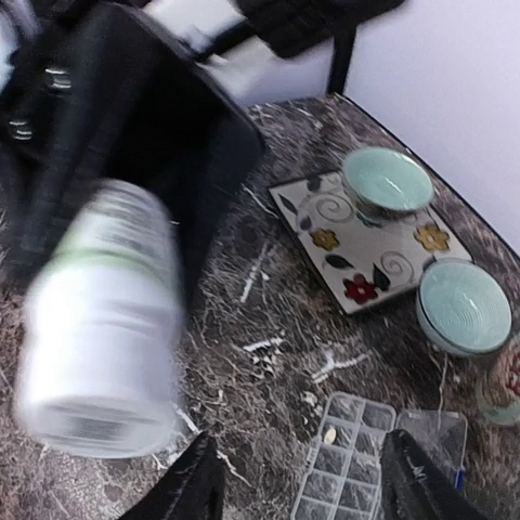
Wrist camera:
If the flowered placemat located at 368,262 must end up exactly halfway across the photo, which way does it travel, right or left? left
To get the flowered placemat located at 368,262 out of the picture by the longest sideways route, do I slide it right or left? left
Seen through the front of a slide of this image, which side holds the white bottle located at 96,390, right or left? left
